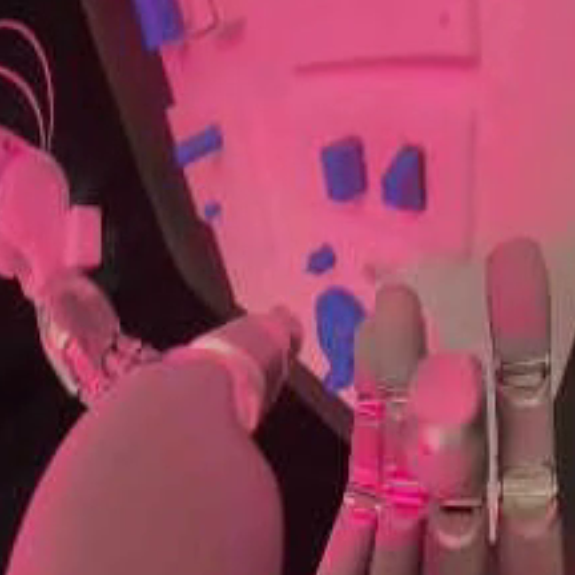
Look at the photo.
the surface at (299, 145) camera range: 9 inches
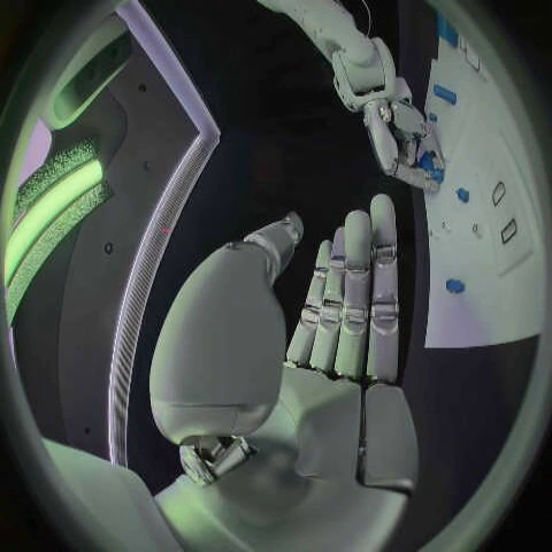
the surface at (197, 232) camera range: 43 inches
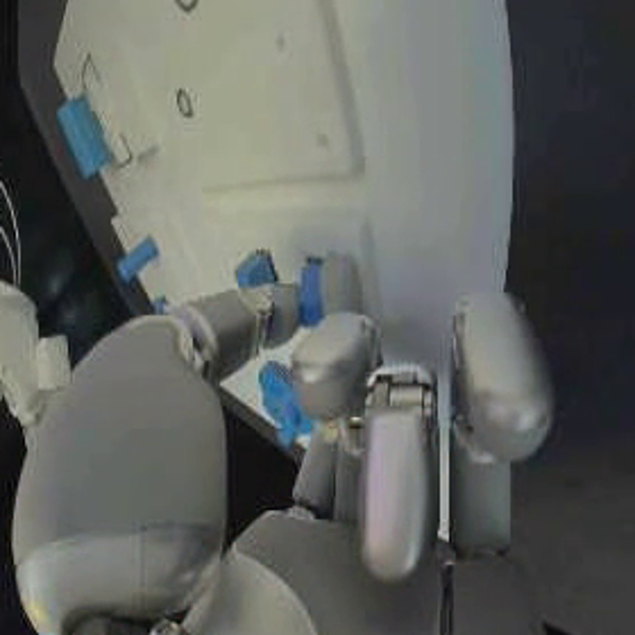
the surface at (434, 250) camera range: 4 inches
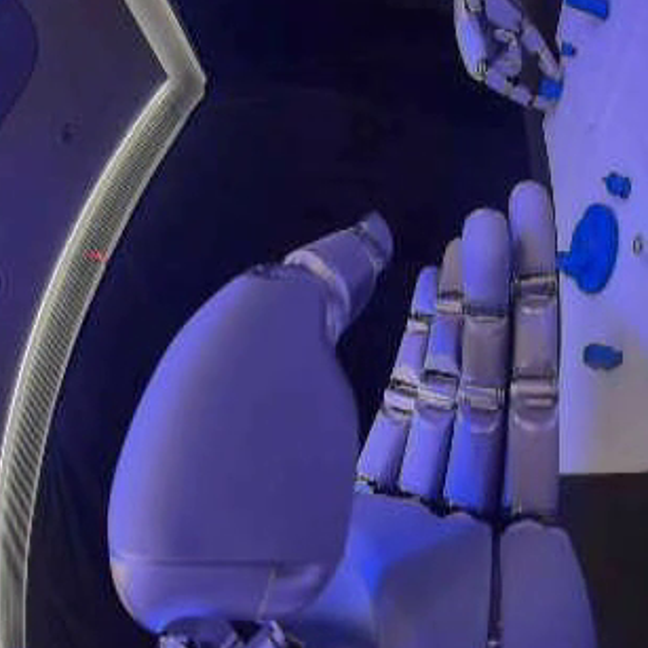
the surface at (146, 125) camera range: 53 inches
